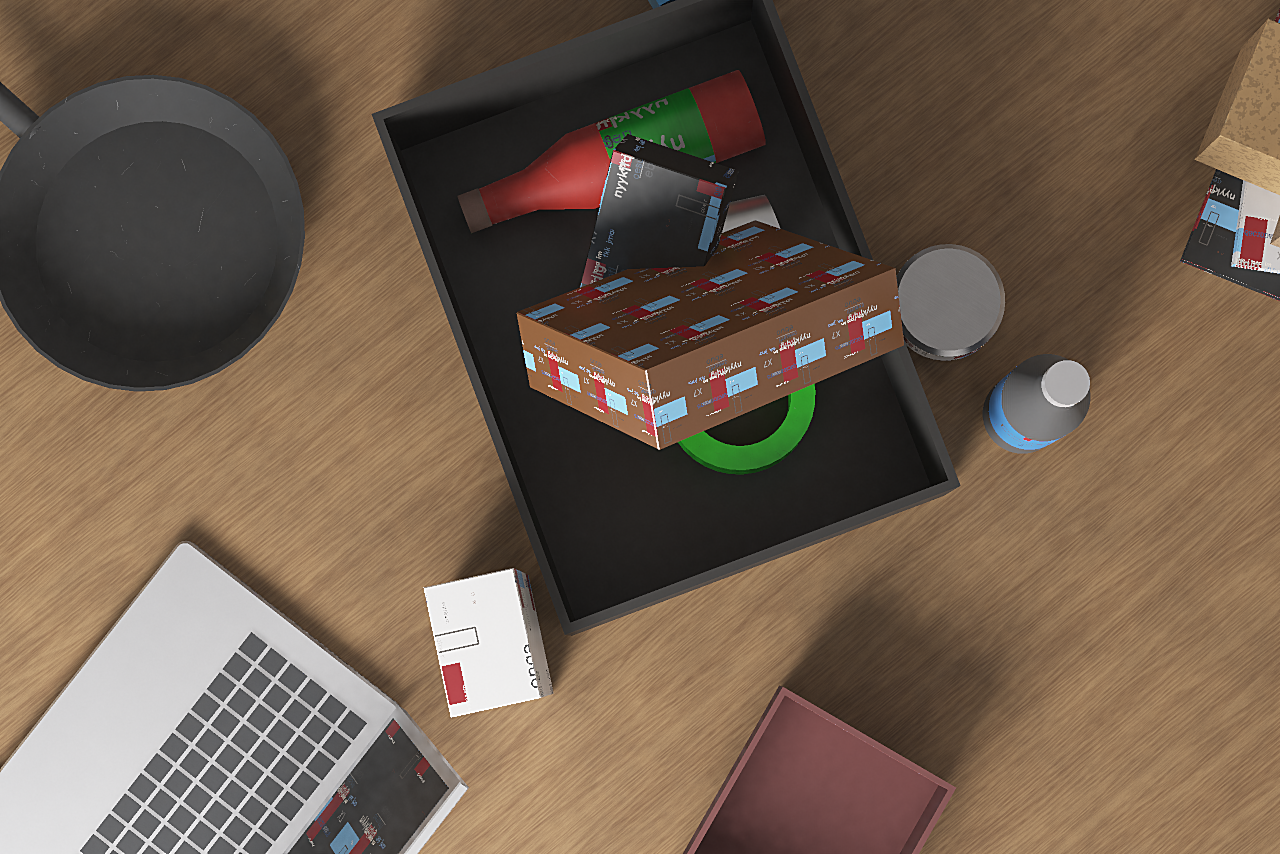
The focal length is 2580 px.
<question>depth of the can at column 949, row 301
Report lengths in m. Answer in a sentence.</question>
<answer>The camera sees the can at column 949, row 301 at a depth of 1.93 m.</answer>
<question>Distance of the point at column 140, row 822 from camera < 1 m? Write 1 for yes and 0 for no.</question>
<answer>0</answer>
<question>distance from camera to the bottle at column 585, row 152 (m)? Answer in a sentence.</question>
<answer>From the lens, the bottle at column 585, row 152 is about 1.91 m away.</answer>
